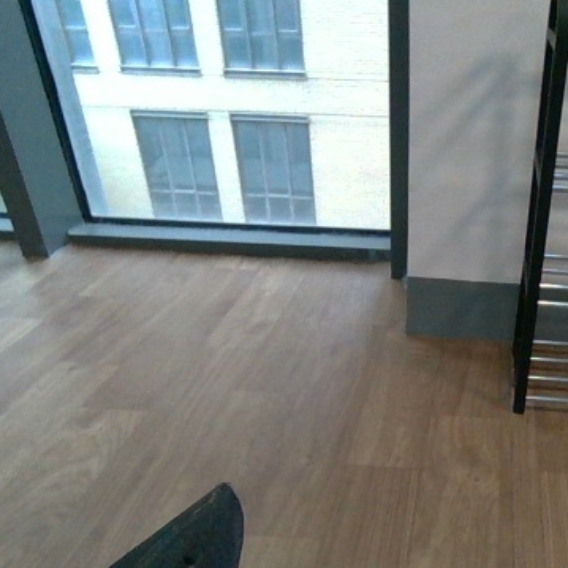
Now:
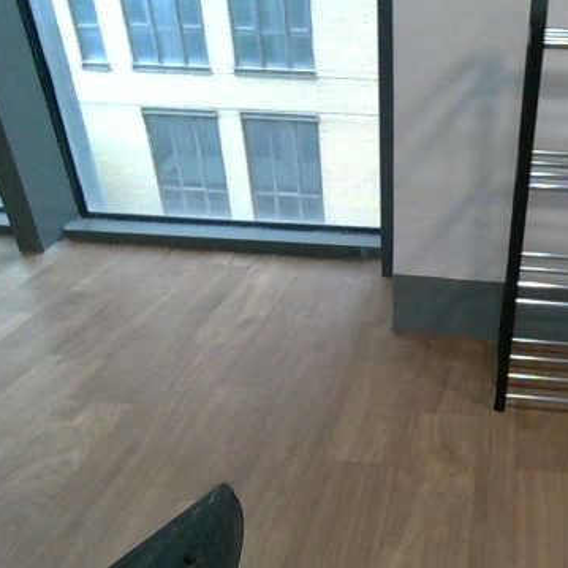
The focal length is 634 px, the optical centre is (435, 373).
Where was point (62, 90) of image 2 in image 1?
[65, 94]
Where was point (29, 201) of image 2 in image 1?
[33, 206]
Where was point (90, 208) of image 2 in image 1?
[94, 212]
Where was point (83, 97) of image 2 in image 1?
[83, 100]
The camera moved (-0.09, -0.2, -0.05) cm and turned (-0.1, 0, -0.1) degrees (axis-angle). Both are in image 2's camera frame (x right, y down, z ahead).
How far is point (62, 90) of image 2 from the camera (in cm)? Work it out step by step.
Same point in image 1: (65, 94)
Lens distortion: small
Corrected for the turn = (65, 94) rotated by (0.1, 0, 0.1) degrees = (65, 92)
Disparity in x = 65 - 62 = 3 px, too small to triangulate
Depth ≈ 157.8 cm
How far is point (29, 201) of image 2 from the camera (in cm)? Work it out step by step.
Same point in image 1: (33, 206)
Lens distortion: small
Corrected for the turn = (33, 206) rotated by (0.1, 0, 0.1) degrees = (33, 204)
Disparity in x = 33 - 29 = 4 px, too small to triangulate
Depth ≈ 154.9 cm
